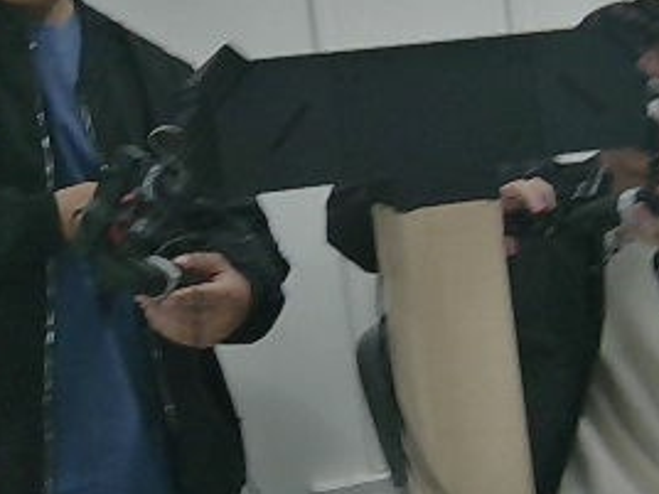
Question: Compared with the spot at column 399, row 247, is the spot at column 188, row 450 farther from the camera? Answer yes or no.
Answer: Yes

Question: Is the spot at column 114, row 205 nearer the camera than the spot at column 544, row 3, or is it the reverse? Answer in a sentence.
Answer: Comparing the spot at column 114, row 205 with the spot at column 544, row 3, the nearer to the camera is the spot at column 114, row 205.

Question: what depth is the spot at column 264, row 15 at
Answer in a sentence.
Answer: The estimated depth of the spot at column 264, row 15 from the camera is 234cm.

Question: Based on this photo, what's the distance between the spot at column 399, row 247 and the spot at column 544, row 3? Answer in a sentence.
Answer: The distance separating the spot at column 399, row 247 and the spot at column 544, row 3 is roughly 156cm.

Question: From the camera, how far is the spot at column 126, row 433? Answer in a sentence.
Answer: From where the picture was taken, the spot at column 126, row 433 is about 138cm away.

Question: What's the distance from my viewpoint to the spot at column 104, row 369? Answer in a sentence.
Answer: Measured from the camera, the spot at column 104, row 369 is 136cm away.

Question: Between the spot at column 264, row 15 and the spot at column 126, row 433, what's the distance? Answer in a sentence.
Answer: As the crow flies, the spot at column 264, row 15 to the spot at column 126, row 433 is 119cm.

